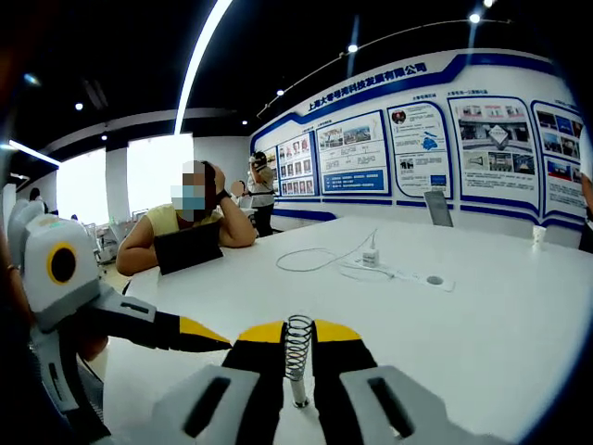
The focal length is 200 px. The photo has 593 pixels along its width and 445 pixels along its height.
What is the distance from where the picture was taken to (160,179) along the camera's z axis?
11.017ft

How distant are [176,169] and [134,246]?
3999mm

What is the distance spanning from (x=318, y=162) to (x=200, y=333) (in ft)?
10.01

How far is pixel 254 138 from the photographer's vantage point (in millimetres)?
4391

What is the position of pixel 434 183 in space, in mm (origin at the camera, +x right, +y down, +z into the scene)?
(1392, -480, 1636)

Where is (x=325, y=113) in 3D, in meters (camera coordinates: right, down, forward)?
(0.385, -1.741, 2.546)

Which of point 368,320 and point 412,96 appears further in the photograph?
point 412,96

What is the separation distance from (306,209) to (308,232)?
2.58 meters

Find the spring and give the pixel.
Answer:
[297, 349]

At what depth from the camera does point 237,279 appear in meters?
0.45

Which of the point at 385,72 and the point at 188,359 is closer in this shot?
the point at 188,359

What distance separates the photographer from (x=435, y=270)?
37.8 centimetres

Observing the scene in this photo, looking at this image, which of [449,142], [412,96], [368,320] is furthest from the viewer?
[412,96]

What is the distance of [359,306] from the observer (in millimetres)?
304

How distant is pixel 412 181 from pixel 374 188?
0.53 m

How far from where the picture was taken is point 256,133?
4.29 m

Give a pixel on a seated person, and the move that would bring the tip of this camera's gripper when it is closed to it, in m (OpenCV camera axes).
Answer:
(165, 221), offset (-0.526, -0.093, 0.500)

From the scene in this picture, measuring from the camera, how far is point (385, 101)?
5.820 feet

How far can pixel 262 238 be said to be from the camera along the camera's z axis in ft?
2.72
